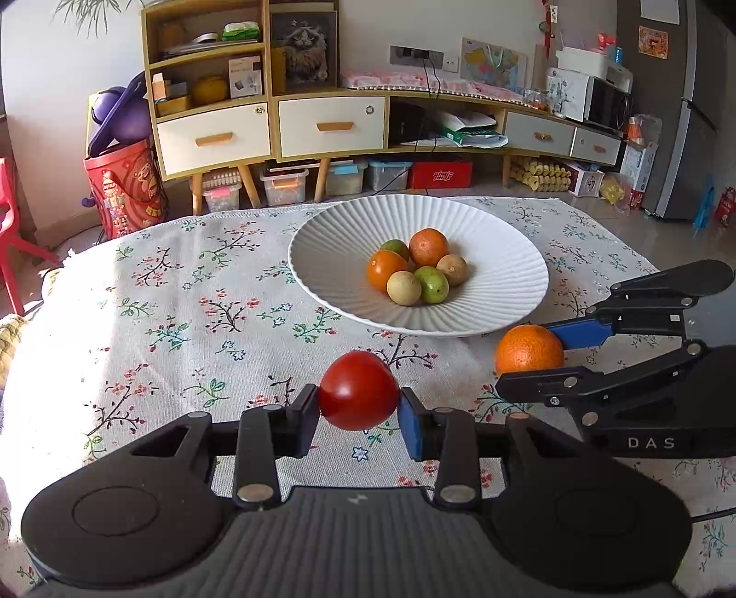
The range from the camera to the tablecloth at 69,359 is 8.1 inches.
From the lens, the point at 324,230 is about 11.8 inches away.
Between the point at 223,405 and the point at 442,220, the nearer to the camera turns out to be the point at 223,405.
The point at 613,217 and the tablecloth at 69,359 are 78.8 inches apart.
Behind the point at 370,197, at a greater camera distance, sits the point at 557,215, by 4.8 inches.
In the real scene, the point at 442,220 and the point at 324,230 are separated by 4.8 inches, point to point.
